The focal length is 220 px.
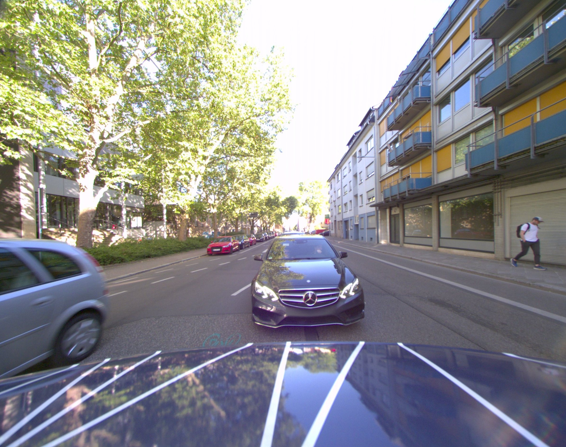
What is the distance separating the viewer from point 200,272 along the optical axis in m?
9.69

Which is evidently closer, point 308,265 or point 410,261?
point 308,265

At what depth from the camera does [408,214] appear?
1651cm

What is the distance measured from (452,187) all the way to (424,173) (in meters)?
3.75

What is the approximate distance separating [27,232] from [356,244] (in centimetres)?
2585

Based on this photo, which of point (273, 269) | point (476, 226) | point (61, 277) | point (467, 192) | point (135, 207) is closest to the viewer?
point (61, 277)

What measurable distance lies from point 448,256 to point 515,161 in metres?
5.89

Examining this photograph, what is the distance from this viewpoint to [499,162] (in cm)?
742

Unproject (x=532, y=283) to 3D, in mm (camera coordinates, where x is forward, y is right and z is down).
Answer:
(5870, 7109, 1714)

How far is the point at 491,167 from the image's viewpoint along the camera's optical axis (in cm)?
774

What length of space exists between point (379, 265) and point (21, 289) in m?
10.8

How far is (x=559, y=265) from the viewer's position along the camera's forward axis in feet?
22.2

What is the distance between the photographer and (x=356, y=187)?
93.5 ft

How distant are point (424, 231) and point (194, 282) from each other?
54.8 feet

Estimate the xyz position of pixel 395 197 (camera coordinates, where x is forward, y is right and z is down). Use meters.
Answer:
(15.02, 7.87, -1.78)

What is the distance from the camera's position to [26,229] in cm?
1420

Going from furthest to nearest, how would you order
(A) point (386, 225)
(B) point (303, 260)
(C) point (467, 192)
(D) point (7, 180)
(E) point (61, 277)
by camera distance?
1. (A) point (386, 225)
2. (D) point (7, 180)
3. (C) point (467, 192)
4. (B) point (303, 260)
5. (E) point (61, 277)

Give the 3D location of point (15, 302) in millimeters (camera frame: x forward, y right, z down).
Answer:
(2375, -2867, 852)

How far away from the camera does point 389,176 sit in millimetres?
18702

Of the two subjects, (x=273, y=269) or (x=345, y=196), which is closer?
(x=273, y=269)

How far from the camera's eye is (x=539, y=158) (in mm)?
6221

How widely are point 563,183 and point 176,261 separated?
691 inches

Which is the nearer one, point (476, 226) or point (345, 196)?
point (476, 226)
